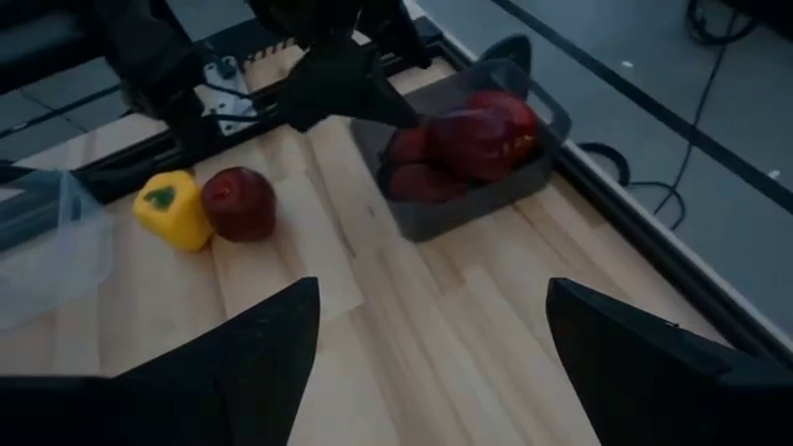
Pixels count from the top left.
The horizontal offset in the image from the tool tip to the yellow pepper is 25.1 cm left.
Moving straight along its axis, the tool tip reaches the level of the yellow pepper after 29.9 cm.
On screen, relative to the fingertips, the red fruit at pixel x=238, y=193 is higher.
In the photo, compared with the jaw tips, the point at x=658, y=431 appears lower.
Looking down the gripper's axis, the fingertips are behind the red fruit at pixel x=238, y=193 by 28.9 cm.
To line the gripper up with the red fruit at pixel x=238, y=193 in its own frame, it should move 17.1 cm left and 5.5 cm down.
